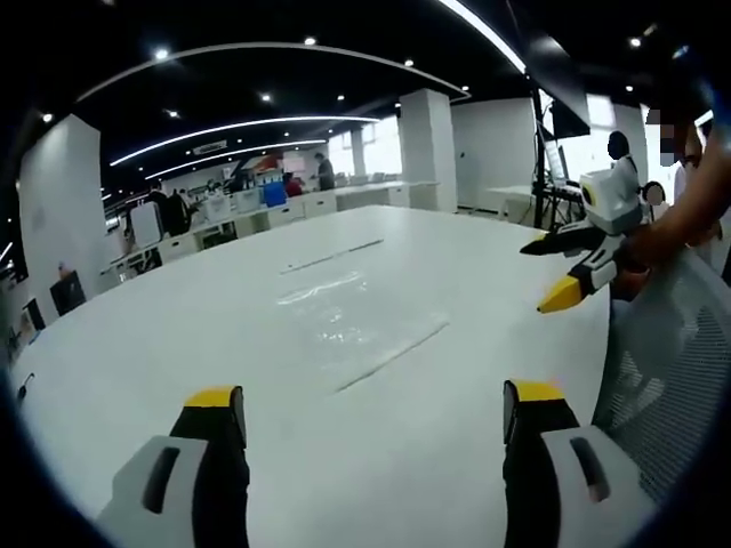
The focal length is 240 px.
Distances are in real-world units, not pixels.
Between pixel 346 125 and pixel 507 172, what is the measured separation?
4.093m

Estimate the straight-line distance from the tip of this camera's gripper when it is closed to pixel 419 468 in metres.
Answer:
0.104

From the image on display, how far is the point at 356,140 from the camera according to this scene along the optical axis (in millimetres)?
5521

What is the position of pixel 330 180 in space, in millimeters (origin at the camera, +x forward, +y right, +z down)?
(4376, -795, -1824)

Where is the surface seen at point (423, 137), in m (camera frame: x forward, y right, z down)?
(3.816, 0.925, -2.501)

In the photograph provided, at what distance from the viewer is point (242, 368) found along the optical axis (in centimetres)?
25.5

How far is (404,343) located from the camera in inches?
11.09

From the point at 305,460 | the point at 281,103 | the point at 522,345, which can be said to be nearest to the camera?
the point at 305,460

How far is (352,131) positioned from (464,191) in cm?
324.7

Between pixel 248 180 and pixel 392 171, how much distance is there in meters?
3.121

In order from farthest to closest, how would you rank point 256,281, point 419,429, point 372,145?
point 372,145
point 256,281
point 419,429

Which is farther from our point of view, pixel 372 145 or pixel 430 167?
pixel 372 145

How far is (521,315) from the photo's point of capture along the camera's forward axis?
29.3 centimetres

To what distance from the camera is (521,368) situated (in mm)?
211

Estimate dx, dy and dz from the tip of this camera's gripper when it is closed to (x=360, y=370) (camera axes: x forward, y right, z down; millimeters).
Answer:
(123, -10, 51)

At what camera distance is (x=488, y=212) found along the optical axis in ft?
13.635

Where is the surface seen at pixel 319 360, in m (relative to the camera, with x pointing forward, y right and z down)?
(0.267, -0.062, 0.098)

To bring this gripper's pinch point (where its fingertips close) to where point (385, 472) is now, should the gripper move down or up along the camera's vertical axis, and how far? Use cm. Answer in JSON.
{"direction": "down", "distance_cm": 9.8}

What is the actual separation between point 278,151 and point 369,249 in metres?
5.839

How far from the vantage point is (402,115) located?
3.959 metres

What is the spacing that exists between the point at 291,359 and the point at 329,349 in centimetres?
4.8

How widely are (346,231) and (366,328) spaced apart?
57.0cm

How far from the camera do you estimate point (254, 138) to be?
14.309 ft

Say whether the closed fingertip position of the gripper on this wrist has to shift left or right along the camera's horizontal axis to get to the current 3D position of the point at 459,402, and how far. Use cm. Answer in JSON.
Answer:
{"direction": "right", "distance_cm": 8.3}

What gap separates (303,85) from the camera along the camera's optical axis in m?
3.210

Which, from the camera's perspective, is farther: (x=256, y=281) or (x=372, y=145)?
(x=372, y=145)

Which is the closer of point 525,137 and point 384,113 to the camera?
point 525,137
